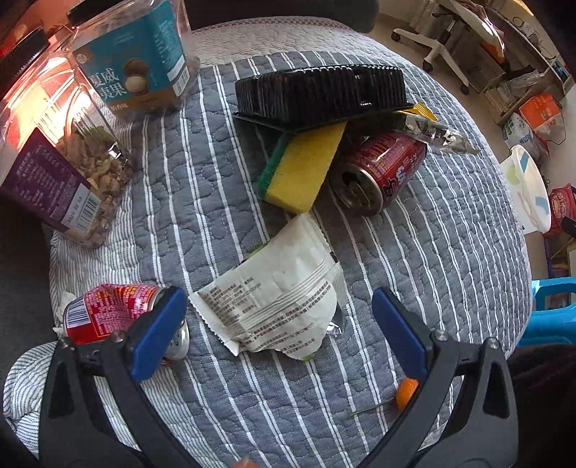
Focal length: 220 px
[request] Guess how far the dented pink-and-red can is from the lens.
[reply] 106 mm.
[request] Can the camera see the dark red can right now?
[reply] Yep.
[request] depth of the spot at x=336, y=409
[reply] 131 mm.
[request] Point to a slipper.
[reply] Not in this picture.
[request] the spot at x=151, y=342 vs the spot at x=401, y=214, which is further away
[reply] The spot at x=401, y=214.
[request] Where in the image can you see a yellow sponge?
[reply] x=306, y=166
